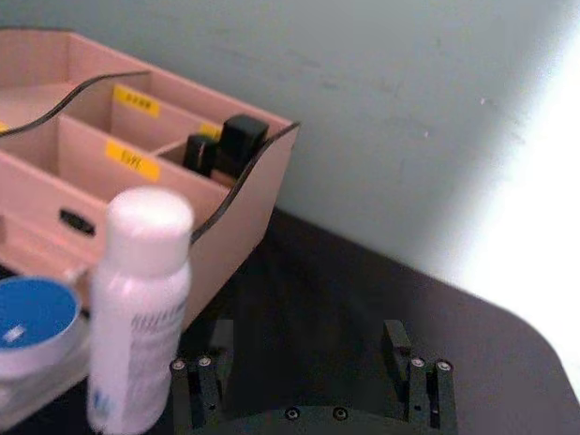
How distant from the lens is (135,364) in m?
0.177

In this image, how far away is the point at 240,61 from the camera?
1.437 feet

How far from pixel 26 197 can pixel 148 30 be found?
298mm

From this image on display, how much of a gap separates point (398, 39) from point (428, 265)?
0.888 feet

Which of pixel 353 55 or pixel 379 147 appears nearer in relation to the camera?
pixel 353 55

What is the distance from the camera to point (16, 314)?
0.196 metres

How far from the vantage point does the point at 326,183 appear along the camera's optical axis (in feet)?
1.537

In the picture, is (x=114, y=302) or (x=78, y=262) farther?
(x=78, y=262)

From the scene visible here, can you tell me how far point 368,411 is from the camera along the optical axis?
0.273 m

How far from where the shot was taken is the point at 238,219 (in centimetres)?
29.2

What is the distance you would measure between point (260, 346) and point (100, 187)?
18.6cm

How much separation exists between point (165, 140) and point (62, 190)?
0.380 feet

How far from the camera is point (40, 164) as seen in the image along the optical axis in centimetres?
29.6

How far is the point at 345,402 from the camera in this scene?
0.273 metres

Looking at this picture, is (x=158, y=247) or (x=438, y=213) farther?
(x=438, y=213)

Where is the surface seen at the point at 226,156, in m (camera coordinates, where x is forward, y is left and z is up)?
(0.279, 0.048, 0.047)

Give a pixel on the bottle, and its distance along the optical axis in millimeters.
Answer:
[140, 308], 159 millimeters

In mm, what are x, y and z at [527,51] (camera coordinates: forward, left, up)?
(349, -228, 160)
